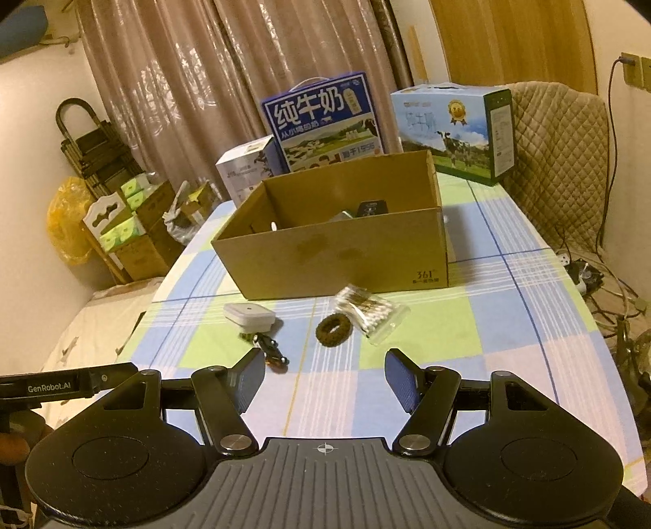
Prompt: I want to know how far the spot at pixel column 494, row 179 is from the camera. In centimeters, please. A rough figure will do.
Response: approx. 55cm

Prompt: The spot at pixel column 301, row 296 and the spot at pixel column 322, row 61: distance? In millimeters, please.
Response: approx. 1395mm

